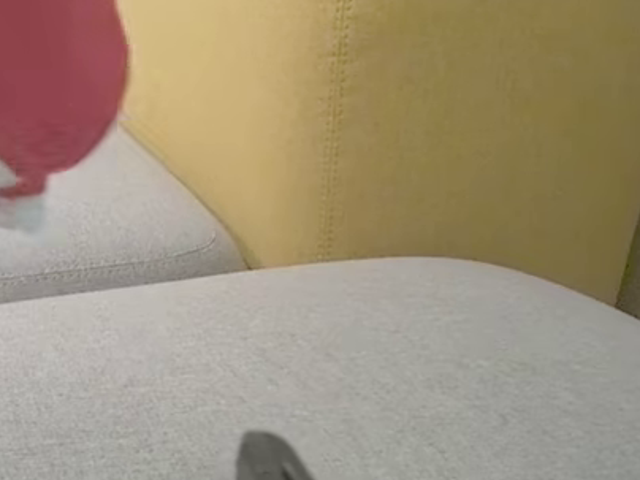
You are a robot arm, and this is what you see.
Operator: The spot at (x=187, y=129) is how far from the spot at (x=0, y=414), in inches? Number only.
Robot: 25.0
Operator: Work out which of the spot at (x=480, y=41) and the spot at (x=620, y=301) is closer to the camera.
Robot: spot at (x=480, y=41)
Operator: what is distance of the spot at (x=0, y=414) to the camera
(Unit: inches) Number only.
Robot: 12.3
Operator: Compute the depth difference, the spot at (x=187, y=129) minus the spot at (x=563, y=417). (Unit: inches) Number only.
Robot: 21.8
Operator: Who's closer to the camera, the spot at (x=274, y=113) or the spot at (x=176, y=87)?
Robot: spot at (x=274, y=113)
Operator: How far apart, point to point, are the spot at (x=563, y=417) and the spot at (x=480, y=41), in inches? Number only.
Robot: 14.3
